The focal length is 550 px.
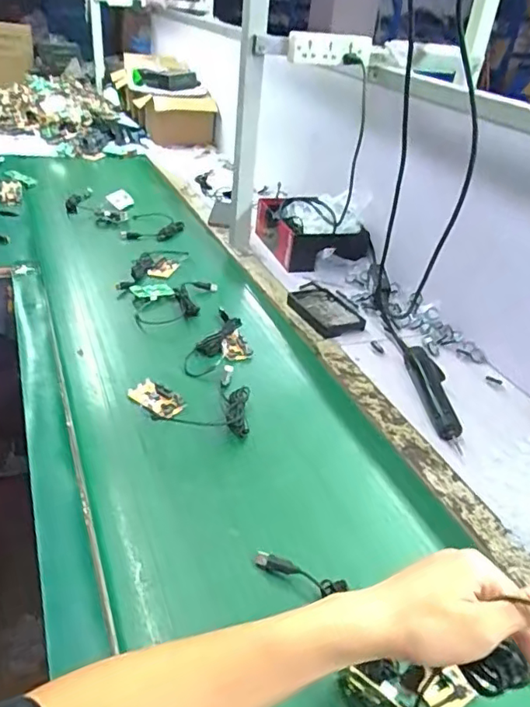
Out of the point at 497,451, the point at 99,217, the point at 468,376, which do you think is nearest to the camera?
the point at 497,451

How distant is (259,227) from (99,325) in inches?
24.07

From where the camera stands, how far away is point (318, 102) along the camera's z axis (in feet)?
4.14

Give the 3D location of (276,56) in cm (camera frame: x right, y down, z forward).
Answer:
(2.3, -61.5, 113.0)

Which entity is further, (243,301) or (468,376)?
(243,301)

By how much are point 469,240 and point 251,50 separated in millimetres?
596

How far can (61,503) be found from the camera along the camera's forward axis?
63.1cm

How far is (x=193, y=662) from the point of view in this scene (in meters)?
0.36

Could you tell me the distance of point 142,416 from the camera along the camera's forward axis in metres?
0.77

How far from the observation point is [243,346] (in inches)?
37.11

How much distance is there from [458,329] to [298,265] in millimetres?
390

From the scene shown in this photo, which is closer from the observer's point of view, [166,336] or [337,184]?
[166,336]

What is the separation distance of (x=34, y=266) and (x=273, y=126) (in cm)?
64.0

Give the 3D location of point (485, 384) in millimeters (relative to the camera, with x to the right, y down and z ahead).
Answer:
(379, 54, 941)

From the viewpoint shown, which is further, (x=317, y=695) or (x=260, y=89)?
(x=260, y=89)

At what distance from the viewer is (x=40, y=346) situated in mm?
890

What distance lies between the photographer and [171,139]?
7.556 ft

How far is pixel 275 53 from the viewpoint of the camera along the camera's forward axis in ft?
3.72

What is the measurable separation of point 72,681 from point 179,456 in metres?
0.34

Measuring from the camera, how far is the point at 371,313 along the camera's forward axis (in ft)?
3.62

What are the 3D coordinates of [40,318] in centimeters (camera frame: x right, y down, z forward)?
(-40.2, -6.3, 97.5)

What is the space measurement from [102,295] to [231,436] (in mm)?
503

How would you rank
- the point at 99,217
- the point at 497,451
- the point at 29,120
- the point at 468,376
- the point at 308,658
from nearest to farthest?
the point at 308,658
the point at 497,451
the point at 468,376
the point at 99,217
the point at 29,120
